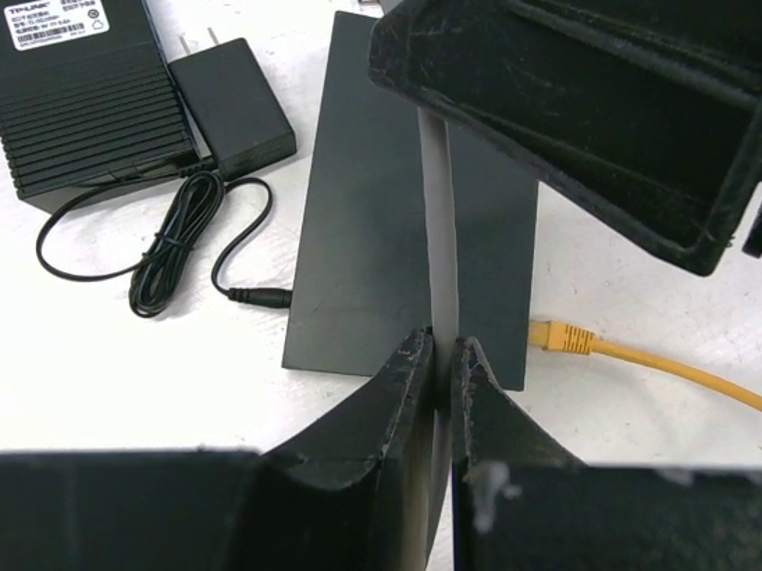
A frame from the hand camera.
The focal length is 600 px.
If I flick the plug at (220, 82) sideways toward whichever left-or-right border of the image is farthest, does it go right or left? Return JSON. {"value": "right"}
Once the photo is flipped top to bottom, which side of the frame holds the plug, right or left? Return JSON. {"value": "left"}
